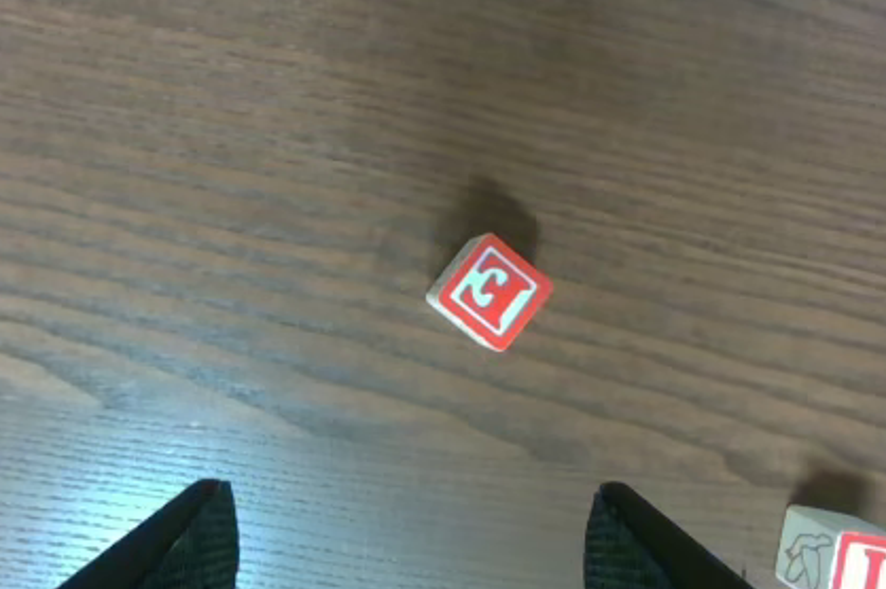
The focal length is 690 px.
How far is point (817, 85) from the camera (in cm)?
27.8
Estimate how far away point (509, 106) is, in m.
0.265
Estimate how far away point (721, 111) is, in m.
0.274
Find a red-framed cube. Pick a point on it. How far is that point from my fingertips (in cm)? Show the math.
Where the fingertips would meet: at (399, 518), depth ≈ 9.5 cm
Red-framed cube: at (492, 291), depth ≈ 23.3 cm
Ahead = object depth - fingertip depth = 23.3 - 9.5 = 13.8 cm
Right of the fingertips ≈ 3.0 cm
Down from the fingertips ≈ -2.8 cm
Distance = √(ahead² + right² + down²) = √(13.8² + 3.0² + (-2.8)²) = 14.4 cm
